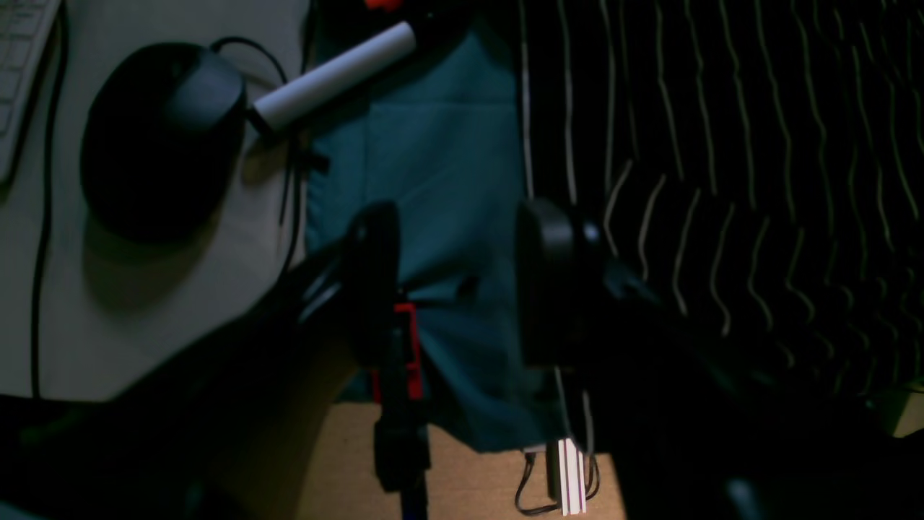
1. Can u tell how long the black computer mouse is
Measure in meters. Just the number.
0.109
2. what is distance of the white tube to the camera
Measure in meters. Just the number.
0.217
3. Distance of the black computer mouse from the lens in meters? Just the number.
0.199
